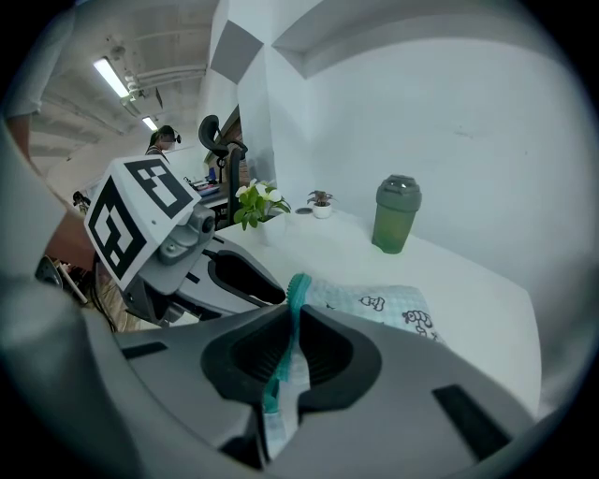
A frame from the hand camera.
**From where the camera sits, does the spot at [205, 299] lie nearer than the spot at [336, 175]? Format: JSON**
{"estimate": true}

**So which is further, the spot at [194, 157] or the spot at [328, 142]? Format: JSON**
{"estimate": "spot at [194, 157]"}

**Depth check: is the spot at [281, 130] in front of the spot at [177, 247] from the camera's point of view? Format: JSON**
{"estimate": false}

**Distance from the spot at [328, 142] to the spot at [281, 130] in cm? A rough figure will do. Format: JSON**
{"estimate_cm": 20}

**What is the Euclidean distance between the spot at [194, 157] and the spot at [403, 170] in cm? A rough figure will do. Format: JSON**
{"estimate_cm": 593}

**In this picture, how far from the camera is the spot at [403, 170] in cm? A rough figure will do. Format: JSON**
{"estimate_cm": 35}

